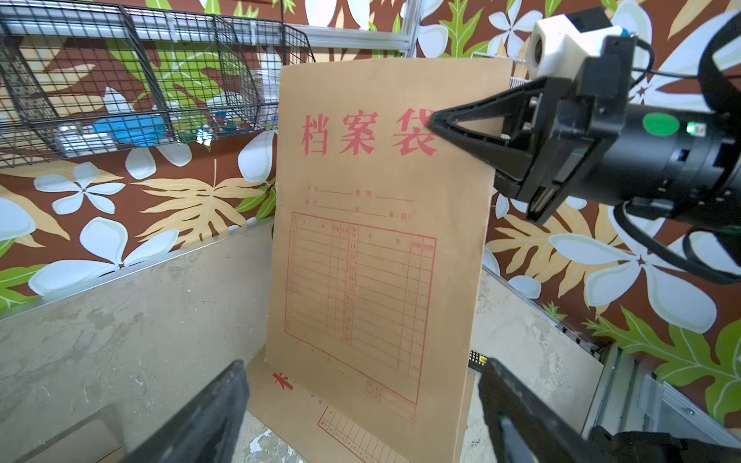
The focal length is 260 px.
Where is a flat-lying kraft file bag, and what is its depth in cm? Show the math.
Pixel: (384, 196)
Edges: (353, 421), (397, 59)
Size in the image = sqrt((397 - 353)^2 + (421 - 59)^2) = 365 px
Actual size: about 31.2 cm
Depth = focal length * actual size / size in the image = 260 * 31.2 / 365 = 22.2 cm
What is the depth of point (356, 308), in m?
0.244
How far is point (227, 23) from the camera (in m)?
0.409
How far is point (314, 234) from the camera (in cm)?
26.2
